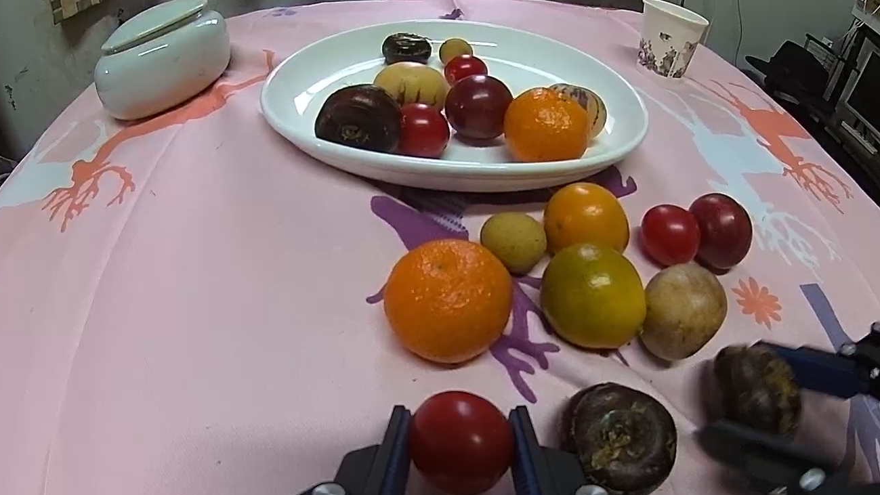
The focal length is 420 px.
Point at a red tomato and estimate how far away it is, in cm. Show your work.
Position in the image: (459, 438)
Edge pixels: (422, 403), (498, 480)
Size in the image = sqrt((498 - 422)^2 + (480 - 403)^2) = 108 px
Real size ≈ 2.9 cm
Distance = focal length * real size / size in the image = 420 * 2.9 / 108 = 11.3 cm
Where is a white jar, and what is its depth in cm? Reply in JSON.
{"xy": [162, 56], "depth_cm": 22.6}
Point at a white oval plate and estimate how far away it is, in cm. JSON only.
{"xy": [524, 59], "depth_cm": 31.0}
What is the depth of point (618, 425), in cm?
12.3
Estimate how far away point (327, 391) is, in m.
0.143
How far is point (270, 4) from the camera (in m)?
0.705
